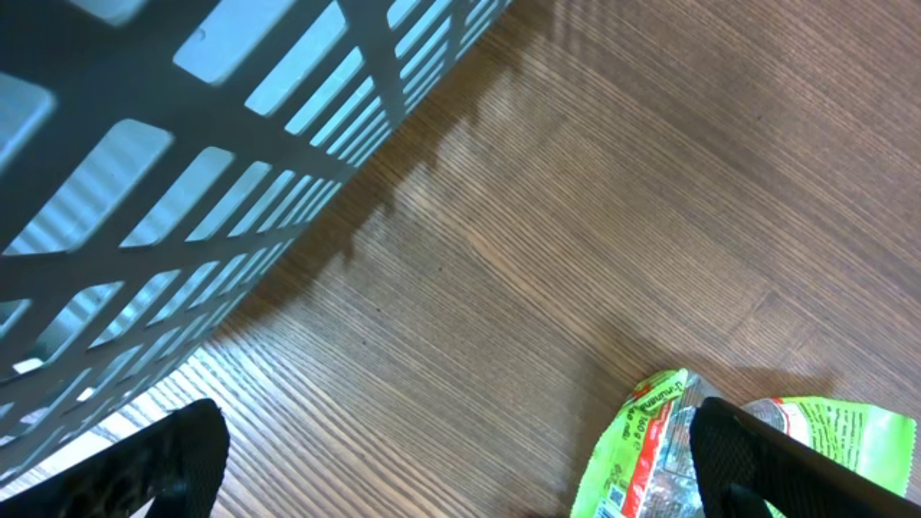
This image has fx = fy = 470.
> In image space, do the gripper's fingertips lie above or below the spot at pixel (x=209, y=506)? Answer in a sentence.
The gripper's fingertips appear above the spot at pixel (x=209, y=506) in the shot.
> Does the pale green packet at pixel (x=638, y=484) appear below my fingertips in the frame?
Yes.
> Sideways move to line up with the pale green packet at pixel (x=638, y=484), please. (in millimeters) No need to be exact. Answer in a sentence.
In the left-right direction, the pale green packet at pixel (x=638, y=484) is displaced from the claw by 98 millimeters to the right.
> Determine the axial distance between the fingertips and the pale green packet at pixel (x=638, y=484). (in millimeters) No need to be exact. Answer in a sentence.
The fingertips would come level with the pale green packet at pixel (x=638, y=484) after a forward move of 105 millimeters.
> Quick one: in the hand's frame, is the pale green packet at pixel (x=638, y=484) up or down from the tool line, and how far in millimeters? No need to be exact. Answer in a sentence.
Aligning the fingers with the pale green packet at pixel (x=638, y=484), as seen in the wrist camera, takes a vertical move of 152 millimeters down.
